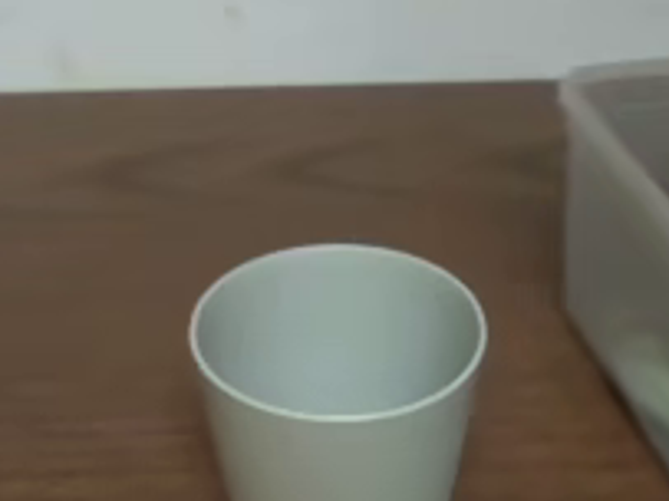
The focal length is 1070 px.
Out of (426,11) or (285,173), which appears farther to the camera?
(426,11)

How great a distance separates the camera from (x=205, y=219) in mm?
495

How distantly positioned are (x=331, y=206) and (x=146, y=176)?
0.298 ft

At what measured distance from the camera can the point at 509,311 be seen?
432 mm

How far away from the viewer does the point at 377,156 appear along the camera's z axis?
54.8cm

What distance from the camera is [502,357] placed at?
40.7 cm

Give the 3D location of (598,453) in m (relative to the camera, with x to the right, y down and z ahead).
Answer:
(0.091, 0.070, 0.361)

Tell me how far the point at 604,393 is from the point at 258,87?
0.304 metres

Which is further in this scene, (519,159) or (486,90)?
(486,90)

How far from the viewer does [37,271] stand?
463 millimetres

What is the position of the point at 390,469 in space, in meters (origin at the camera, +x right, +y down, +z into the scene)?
(0.015, 0.055, 0.271)

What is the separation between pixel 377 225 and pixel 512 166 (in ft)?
0.293

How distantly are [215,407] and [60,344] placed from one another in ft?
0.531

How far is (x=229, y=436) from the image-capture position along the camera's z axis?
27.7 cm

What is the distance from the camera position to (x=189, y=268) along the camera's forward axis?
0.464 m

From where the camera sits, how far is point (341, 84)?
618 mm

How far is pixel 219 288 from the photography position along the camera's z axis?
301 millimetres

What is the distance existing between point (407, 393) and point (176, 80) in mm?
334

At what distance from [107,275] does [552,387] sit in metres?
0.189

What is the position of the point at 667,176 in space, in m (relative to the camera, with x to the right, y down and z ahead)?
(0.133, -0.030, 0.412)
